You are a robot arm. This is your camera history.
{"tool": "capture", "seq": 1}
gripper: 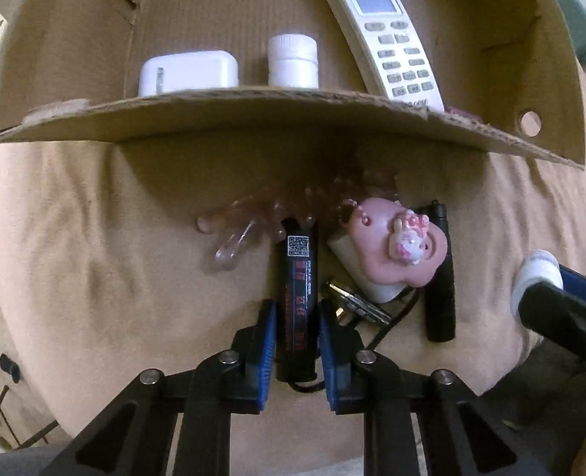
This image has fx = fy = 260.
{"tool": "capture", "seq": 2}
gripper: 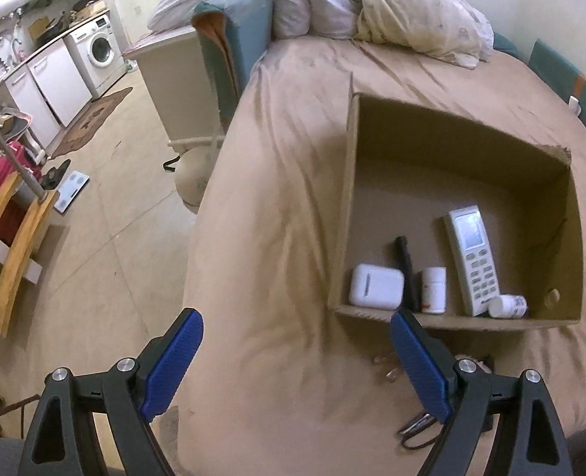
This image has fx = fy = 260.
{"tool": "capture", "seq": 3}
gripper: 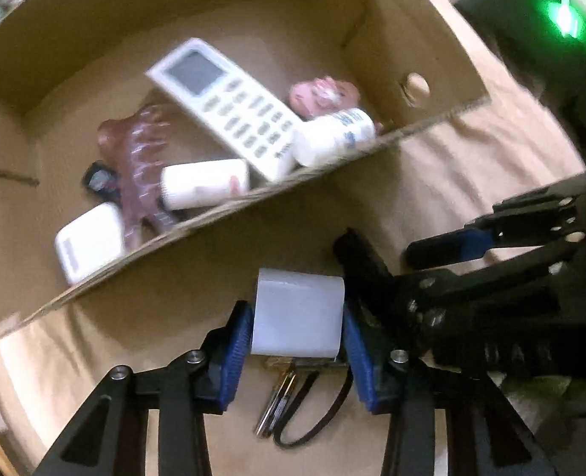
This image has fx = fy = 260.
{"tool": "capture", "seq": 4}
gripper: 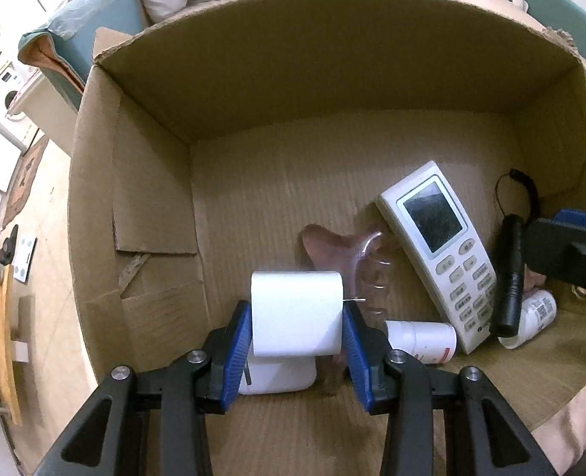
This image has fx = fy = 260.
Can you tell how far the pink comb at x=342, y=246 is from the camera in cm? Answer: 15.1 centimeters
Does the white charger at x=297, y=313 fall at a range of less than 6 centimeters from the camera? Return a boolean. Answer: false
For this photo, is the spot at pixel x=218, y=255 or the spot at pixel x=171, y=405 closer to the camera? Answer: the spot at pixel x=171, y=405
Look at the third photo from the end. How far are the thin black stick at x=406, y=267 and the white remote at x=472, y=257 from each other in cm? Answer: 8.0 centimeters
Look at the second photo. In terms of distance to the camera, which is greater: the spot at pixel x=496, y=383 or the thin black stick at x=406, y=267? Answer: the thin black stick at x=406, y=267
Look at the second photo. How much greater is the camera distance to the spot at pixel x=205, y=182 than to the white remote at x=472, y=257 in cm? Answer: 62.5 centimeters
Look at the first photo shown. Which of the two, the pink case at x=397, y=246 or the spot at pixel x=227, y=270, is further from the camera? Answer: the spot at pixel x=227, y=270
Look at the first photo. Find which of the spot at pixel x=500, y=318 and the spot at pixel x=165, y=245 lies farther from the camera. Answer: the spot at pixel x=500, y=318
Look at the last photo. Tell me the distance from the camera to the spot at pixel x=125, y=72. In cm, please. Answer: 8.0 centimeters
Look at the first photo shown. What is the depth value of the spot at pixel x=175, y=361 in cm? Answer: 12.3 centimeters
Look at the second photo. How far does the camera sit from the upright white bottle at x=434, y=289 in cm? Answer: 23.0 centimeters
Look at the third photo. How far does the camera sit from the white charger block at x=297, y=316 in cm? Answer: 10.8 centimeters
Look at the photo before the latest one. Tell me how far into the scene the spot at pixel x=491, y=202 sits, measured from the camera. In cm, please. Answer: 16.4 centimeters
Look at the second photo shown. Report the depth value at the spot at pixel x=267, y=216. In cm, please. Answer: 31.0 centimeters
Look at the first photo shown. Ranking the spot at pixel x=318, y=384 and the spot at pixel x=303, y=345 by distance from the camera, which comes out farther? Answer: the spot at pixel x=318, y=384
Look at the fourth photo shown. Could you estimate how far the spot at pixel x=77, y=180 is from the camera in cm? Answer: 6.6 centimeters
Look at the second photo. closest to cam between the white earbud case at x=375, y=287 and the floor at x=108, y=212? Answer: the white earbud case
